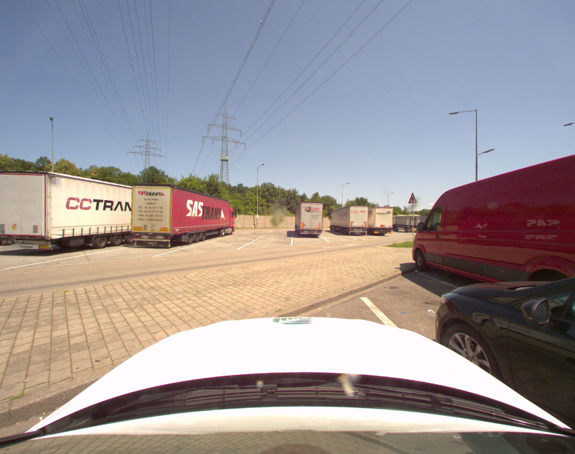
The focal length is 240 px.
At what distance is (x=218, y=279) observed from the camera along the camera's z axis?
626cm

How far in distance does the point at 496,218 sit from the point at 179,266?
9300 millimetres

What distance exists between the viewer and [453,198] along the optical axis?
247 inches

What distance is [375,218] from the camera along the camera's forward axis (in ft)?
107

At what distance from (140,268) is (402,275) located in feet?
29.8

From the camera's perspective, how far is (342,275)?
6.94 metres

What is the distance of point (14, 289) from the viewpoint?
230 inches

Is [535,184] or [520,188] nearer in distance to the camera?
[535,184]

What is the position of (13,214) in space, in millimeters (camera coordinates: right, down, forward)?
(-13048, -578, 11566)

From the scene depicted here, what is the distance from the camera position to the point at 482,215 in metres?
5.16

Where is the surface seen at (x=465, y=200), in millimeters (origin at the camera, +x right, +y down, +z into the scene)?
(4305, -621, 5812)

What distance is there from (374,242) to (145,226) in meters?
17.1

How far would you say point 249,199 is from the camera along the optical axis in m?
51.9

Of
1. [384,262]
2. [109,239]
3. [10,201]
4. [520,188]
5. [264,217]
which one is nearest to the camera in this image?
[520,188]

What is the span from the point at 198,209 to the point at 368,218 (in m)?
21.7

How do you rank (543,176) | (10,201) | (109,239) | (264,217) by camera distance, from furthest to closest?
(264,217), (109,239), (10,201), (543,176)

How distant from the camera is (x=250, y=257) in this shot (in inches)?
459

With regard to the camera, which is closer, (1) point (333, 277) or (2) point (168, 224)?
(1) point (333, 277)

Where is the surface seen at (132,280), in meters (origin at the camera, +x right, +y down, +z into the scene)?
(-3.84, 1.31, 6.00)

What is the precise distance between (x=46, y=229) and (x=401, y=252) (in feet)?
56.2

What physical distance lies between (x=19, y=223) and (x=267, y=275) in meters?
13.1

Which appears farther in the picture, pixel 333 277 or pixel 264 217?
pixel 264 217

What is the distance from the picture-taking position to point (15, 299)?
450 centimetres
